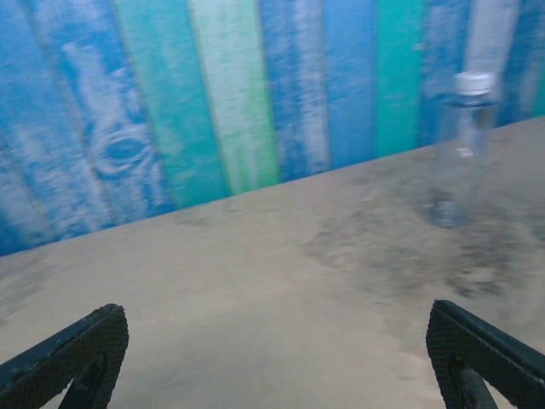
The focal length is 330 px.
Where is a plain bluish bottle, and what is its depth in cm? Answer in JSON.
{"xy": [468, 115], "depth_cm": 34.7}
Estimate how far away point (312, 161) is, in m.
0.604
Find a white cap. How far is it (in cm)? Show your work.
Pixel: (472, 83)
Opposite edges: (475, 72), (475, 95)
Size in the image = 95 - 72 = 23 px
Physical size: about 2.4 cm
Depth = focal length * physical size / size in the image = 330 * 2.4 / 23 = 34.4 cm
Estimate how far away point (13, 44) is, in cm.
40.8
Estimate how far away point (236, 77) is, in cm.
50.3
